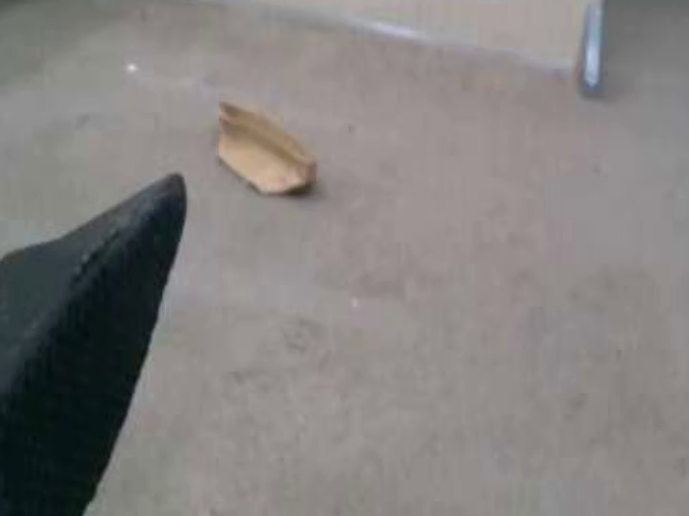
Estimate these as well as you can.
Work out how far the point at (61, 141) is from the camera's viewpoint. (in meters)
approx. 0.947 meters
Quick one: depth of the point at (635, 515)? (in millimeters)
approx. 507 millimeters
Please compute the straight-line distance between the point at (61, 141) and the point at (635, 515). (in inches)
approx. 31.6 inches
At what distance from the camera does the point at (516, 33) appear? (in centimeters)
approx. 139.0 centimeters
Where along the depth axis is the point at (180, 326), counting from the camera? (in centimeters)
approx. 65.5 centimeters
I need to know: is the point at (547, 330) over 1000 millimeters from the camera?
no
